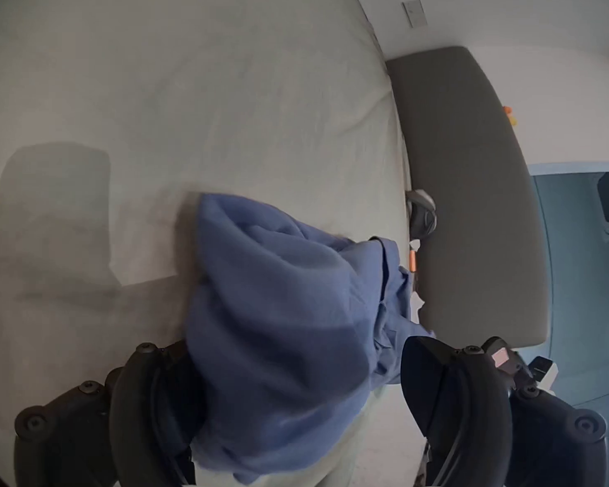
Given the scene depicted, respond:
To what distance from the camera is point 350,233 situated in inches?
9.77

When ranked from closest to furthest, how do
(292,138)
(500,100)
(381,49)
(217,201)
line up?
(217,201) < (292,138) < (500,100) < (381,49)

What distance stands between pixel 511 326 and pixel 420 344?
77.4 centimetres

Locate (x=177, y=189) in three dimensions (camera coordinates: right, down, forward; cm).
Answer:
(-5.3, -2.2, 8.8)

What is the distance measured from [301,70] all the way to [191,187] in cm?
16.8

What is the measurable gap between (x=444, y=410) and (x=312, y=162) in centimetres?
18.5

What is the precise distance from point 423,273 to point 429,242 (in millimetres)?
112

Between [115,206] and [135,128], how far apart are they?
0.103ft

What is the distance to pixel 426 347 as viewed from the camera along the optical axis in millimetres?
79

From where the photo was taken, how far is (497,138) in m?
0.646

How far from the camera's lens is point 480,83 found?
0.710m

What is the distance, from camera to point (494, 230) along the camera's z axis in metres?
0.615

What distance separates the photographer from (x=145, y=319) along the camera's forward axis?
0.073 m

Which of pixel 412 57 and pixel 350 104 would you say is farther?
pixel 412 57

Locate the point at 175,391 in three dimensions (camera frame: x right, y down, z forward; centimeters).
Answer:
(-4.6, 5.3, 6.5)

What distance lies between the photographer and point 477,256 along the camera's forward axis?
2.081 ft

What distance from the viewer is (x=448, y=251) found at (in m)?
0.695

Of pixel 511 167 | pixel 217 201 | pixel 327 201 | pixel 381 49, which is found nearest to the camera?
pixel 217 201

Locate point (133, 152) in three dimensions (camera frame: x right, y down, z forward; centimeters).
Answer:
(-6.5, -3.3, 7.0)

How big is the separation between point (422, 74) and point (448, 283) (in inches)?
40.12

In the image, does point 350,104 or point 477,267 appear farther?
point 477,267

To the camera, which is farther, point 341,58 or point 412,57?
point 412,57

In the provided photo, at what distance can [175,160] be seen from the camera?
0.086m
